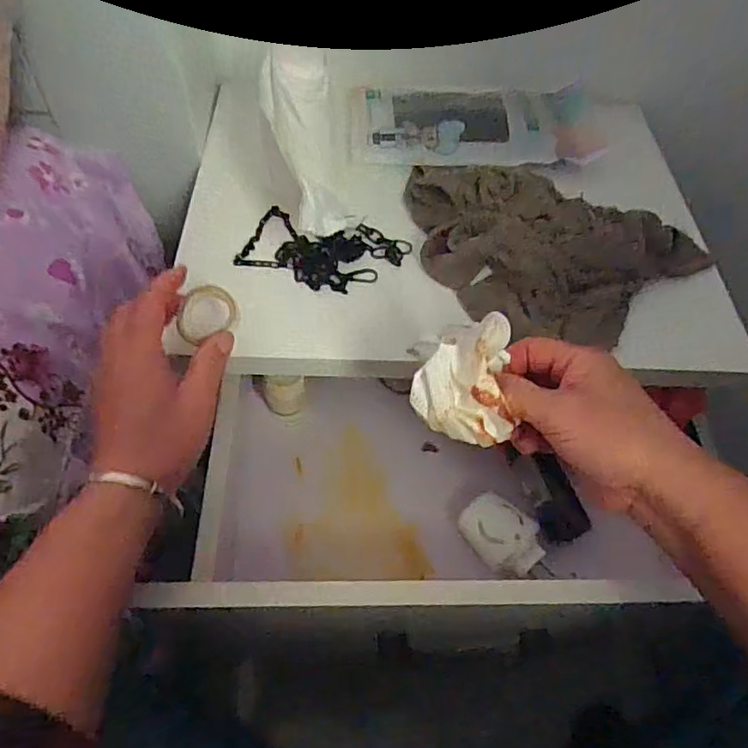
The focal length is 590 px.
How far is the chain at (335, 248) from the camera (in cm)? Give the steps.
Opposite edges: (248, 238), (398, 267)
Actual size ~ 12.8 cm
Apparent size = sqrt((398 - 248)**2 + (267 - 238)**2) = 153 px
Depth = focal length * actual size / apparent size = 590 * 12.8 / 153 = 49.4 cm
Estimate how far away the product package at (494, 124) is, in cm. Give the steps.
Opposite edges: (350, 129), (596, 126)
Actual size ~ 24.7 cm
Apparent size = sqrt((596 - 350)**2 + (129 - 126)**2) = 246 px
Depth = focal length * actual size / apparent size = 590 * 24.7 / 246 = 59.2 cm
